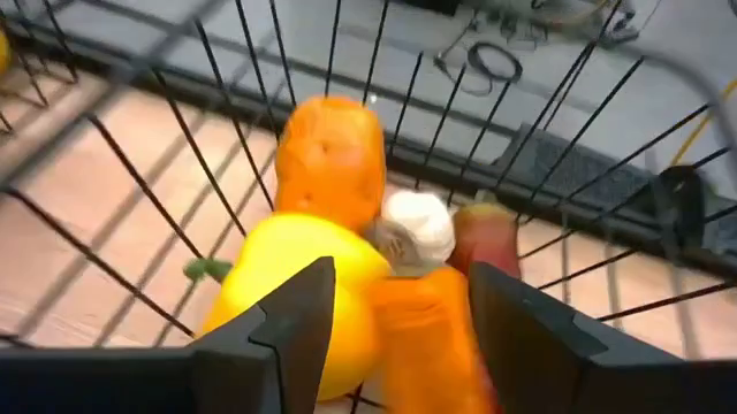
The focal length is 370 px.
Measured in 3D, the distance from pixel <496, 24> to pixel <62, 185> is two hundred forty centimetres.
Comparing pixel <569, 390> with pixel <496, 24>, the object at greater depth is pixel <496, 24>.
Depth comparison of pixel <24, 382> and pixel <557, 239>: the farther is pixel <557, 239>.
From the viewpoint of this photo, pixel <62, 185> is twenty-three centimetres away.
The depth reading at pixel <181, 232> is twenty-one centimetres.
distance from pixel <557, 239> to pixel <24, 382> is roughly twenty-seven centimetres
